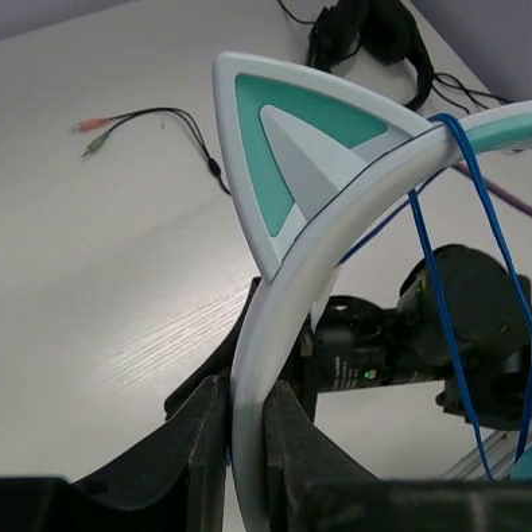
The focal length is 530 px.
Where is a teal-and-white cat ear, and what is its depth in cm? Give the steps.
Pixel: (301, 131)
Endpoints: (214, 64), (337, 191)
Size in the image = sqrt((337 - 214)^2 + (191 - 64)^2) = 177 px
Physical size: about 4.0 cm
Distance = focal length * physical size / size in the image = 530 * 4.0 / 177 = 12.0 cm
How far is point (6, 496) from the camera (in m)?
0.034
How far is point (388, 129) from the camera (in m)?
0.122
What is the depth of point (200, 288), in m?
0.562
